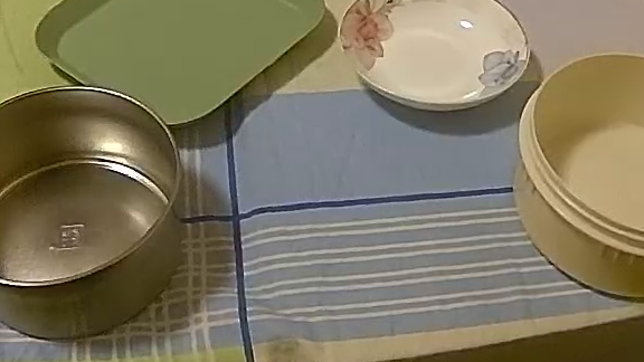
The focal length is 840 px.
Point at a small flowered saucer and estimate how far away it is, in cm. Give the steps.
Location: (433, 41)
Endpoints: (339, 33), (530, 57)
Size in the image = √((530 - 339)² + (57 - 33)²) = 193 px
Actual size ≈ 10.6 cm
Depth = focal length · actual size / size in the image = 840 · 10.6 / 193 = 46.1 cm
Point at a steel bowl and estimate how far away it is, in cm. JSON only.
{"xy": [55, 208], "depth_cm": 38.8}
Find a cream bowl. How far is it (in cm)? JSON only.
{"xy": [638, 187], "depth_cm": 41.6}
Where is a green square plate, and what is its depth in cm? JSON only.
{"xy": [179, 32], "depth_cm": 47.5}
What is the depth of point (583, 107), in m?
0.419
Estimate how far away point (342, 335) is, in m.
0.359
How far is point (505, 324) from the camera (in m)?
0.366
